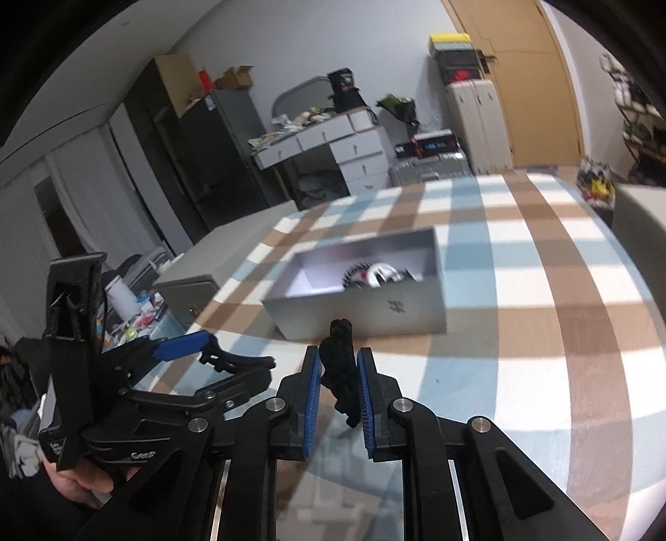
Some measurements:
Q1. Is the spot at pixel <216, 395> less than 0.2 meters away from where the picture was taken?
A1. yes

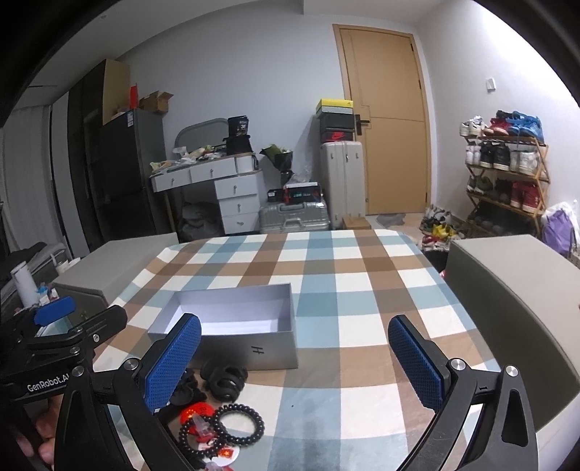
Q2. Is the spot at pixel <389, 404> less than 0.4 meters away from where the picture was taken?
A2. yes

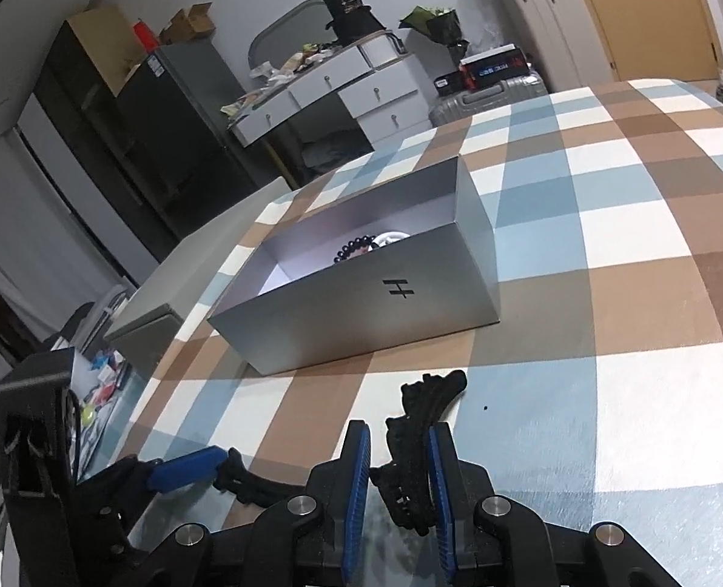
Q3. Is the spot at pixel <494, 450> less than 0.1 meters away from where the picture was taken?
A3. no

